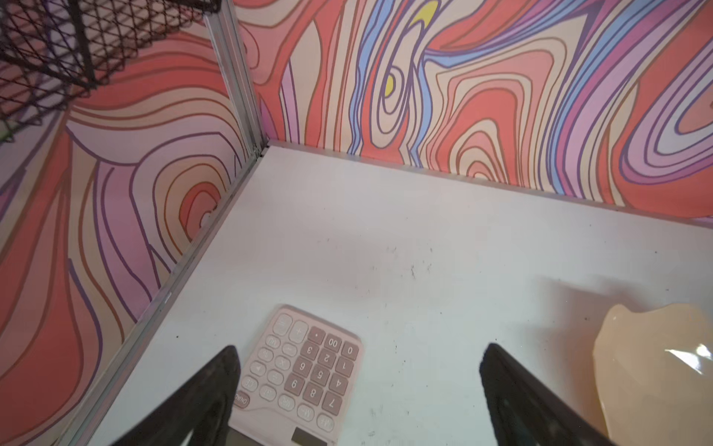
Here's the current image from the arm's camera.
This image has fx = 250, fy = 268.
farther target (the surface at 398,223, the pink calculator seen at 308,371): The surface at 398,223
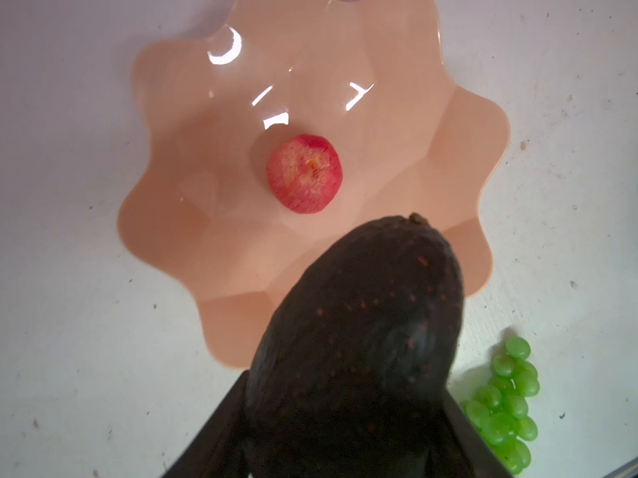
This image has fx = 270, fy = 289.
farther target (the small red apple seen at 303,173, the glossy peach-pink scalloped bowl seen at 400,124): The glossy peach-pink scalloped bowl
